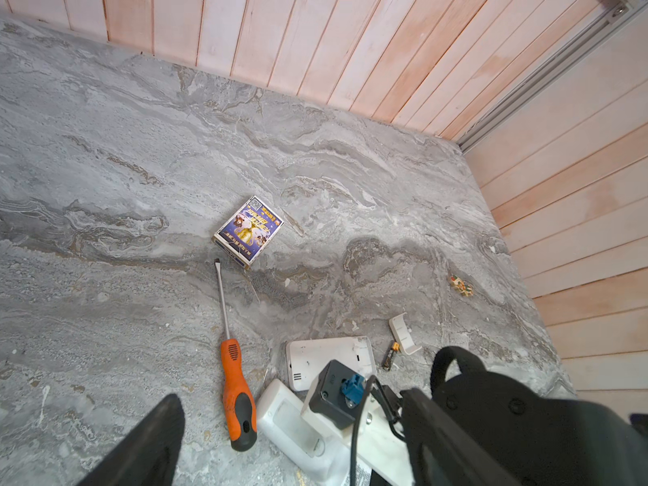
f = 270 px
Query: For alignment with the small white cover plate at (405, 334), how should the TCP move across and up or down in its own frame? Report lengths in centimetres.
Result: It's 18.4 cm right and 21.8 cm down in the gripper's frame.
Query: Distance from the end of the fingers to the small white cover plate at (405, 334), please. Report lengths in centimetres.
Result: 39.2 cm away.
